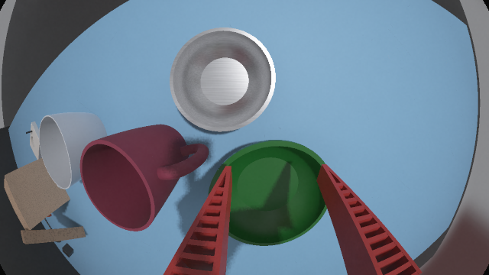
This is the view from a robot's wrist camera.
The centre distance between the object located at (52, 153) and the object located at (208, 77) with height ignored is 0.22 m.
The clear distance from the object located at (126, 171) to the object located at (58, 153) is 0.05 m.
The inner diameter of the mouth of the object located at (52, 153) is 0.09 m.
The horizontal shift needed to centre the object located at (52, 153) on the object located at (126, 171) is 0.13 m.
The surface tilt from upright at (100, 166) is 1°.
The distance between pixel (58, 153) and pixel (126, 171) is 0.14 m.
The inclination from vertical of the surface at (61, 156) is 4°.
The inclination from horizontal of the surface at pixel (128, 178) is 87°.
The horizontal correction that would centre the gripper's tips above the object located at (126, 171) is 0.12 m.
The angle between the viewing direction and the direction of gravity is 13°.
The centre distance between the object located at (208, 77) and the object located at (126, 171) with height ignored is 0.11 m.
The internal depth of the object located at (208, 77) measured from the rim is 0.03 m.
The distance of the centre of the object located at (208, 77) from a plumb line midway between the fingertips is 0.09 m.
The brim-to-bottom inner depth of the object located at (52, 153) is 0.07 m.
